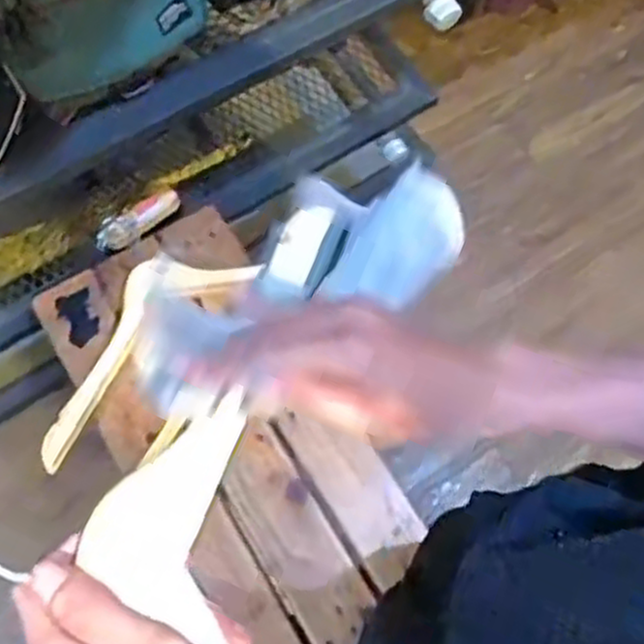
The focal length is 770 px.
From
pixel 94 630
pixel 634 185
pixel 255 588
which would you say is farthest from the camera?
pixel 634 185

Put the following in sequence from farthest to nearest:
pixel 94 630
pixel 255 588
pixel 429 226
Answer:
pixel 255 588 > pixel 429 226 > pixel 94 630

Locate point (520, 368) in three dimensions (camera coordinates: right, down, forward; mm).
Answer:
(108, 23, 426)

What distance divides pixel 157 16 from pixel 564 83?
1.158 metres

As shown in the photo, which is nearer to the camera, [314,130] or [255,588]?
[255,588]

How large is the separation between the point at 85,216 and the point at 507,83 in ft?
3.667

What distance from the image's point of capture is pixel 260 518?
3.091 ft

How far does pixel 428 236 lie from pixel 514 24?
1.297 metres

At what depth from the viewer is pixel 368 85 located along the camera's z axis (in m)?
1.261

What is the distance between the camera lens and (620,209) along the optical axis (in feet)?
5.327

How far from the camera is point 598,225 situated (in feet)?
5.400

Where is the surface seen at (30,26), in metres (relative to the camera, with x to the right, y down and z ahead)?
(-0.267, -0.271, 0.676)

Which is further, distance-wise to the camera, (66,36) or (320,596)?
(320,596)

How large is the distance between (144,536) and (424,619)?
22.2 centimetres

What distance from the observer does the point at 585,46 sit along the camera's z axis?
5.264ft

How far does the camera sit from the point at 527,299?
5.587 ft

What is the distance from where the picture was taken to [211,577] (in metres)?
0.932

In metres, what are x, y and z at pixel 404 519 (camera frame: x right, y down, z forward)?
(0.099, 0.231, 0.970)

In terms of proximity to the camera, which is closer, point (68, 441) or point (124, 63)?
point (124, 63)

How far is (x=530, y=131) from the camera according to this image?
5.185 ft

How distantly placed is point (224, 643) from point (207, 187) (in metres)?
0.868

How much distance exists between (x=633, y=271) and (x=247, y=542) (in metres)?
1.136

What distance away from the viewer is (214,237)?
3.483ft
